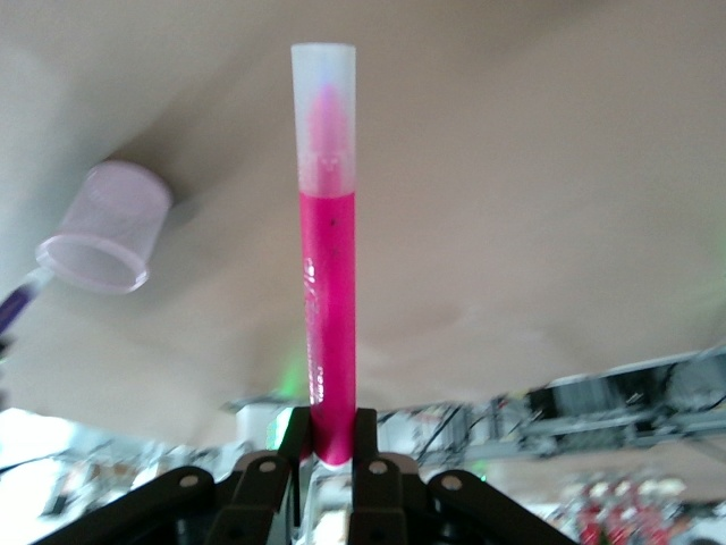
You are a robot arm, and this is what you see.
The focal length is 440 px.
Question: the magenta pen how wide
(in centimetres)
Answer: 1.4 cm

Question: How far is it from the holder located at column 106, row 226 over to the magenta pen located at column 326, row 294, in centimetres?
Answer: 36.4 cm

